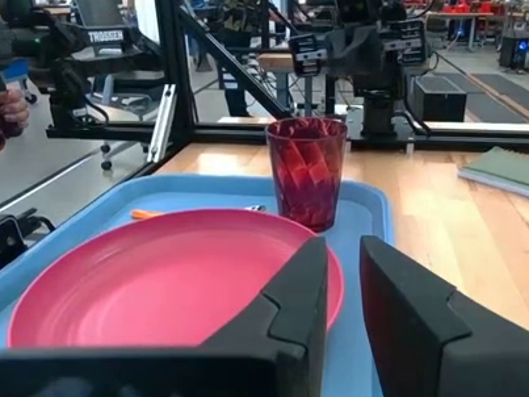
Input: Should the TCP slide left or right to align with the cup @ 307,172?
Output: Left for the cup @ 307,172.
Input: How far ahead, along the approach direction, is the plate @ 154,296 from the gripper fingers?
Output: 21.8 centimetres ahead.
Input: For alignment with the plate @ 154,296, what lateral step should the arm take?
Output: Looks like 14.6 centimetres left.
Input: How much higher or lower than the tool line is the plate @ 154,296, as seen by the wrist camera?
Output: Go 16.5 centimetres down.
